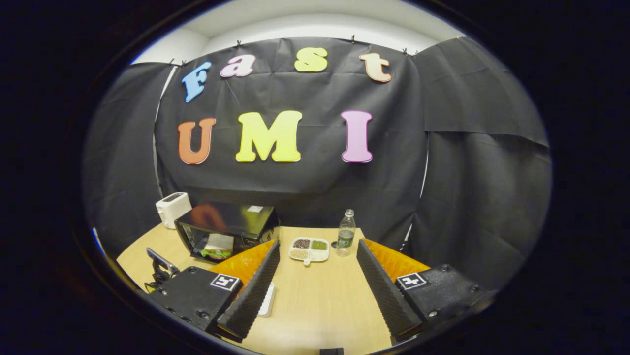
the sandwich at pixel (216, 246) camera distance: 44.9 cm
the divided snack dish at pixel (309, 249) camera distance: 60.4 cm
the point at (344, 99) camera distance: 71.5 cm
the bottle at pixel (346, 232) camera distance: 55.1 cm
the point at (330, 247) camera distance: 62.9 cm
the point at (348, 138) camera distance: 74.7 cm
